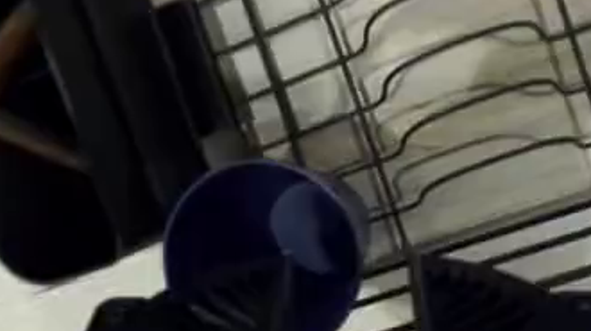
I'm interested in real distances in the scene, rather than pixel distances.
**Question:** Based on this photo, what's the distance between the point at (394, 288) and the point at (210, 33)? No need to be exact.
**Answer:** 7 inches.

**Question:** Depth of the point at (396, 220) from the viewer? No need to be exact.
**Answer:** 14 inches.

**Question:** Which lies at the greater depth: the point at (106, 63) or the point at (394, 288)?
**Answer:** The point at (394, 288).

**Question:** Find the distance between the point at (97, 72) and the camera. No need to be exact.
**Answer:** 10 inches.

**Question:** What's the depth to the point at (210, 33)? No need to be exact.
**Answer:** 14 inches.

**Question:** What depth would a depth sensor at the camera report for the point at (262, 145)? No need to be exact.
**Answer:** 14 inches.

